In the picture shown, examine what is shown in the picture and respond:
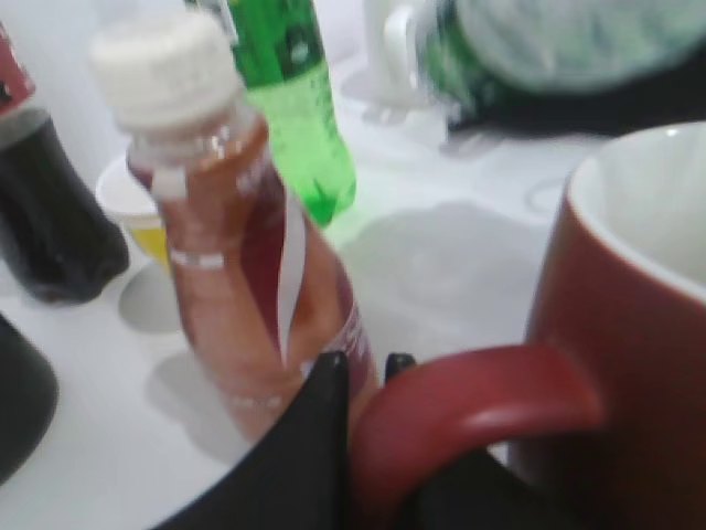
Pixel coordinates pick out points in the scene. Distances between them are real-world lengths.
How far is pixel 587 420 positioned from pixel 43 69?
0.41 meters

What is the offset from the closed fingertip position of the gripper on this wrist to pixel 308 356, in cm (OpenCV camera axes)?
(-1.7, -0.1, 4.9)

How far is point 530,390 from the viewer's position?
2.84 inches

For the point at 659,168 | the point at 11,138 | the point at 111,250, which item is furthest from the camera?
the point at 111,250

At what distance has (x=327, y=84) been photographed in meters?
0.30

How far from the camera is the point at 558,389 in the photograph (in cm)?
7.2

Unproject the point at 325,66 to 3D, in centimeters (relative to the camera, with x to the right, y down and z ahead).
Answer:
(-1.5, -9.7, 29.4)

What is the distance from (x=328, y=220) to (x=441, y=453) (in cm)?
26.9

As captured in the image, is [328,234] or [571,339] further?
[328,234]

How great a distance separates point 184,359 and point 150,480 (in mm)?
61

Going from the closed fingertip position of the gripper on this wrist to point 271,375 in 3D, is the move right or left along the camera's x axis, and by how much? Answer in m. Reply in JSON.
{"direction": "left", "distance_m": 0.028}

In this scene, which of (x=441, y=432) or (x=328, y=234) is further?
(x=328, y=234)

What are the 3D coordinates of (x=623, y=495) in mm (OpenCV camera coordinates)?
(36, 33, 73)

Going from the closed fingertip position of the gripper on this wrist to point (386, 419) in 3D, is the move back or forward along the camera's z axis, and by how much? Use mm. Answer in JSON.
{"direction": "back", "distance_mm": 46}

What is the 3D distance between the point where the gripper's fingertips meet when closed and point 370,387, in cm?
8.8

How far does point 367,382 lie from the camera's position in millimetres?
202

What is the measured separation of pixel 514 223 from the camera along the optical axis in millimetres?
304

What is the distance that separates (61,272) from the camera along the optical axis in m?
0.30

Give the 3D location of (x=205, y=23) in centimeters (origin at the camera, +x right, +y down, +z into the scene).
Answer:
(-3.4, -5.2, 12.6)

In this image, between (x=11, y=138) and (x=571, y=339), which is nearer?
(x=571, y=339)

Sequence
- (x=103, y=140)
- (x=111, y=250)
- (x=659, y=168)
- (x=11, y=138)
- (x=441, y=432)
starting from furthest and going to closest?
(x=103, y=140)
(x=111, y=250)
(x=11, y=138)
(x=659, y=168)
(x=441, y=432)

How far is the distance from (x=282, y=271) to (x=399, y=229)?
0.571 feet

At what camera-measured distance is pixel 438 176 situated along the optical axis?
356 millimetres

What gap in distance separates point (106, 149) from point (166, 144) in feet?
1.09

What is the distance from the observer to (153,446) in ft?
0.77

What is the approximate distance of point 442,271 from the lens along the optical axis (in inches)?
11.21
